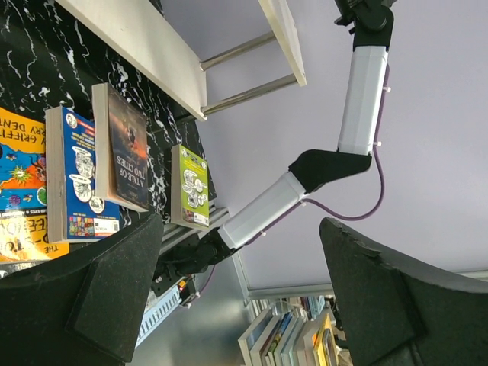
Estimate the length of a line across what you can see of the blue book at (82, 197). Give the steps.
Actual span ≈ 19.6 cm
Endpoints: (80, 117), (84, 241)
Span in pixels = √((84 − 80)² + (241 − 117)²) = 124 px
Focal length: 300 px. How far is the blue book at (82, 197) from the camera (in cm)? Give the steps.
Distance from the camera = focal length × actual span ÷ span in pixels = 300 × 19.6 ÷ 124 = 47.4 cm
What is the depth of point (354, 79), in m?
0.49
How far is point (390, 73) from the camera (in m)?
0.72
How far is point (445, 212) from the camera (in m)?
0.73
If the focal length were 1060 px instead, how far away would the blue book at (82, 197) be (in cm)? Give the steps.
Distance from the camera = focal length × actual span ÷ span in pixels = 1060 × 19.6 ÷ 124 = 167.5 cm
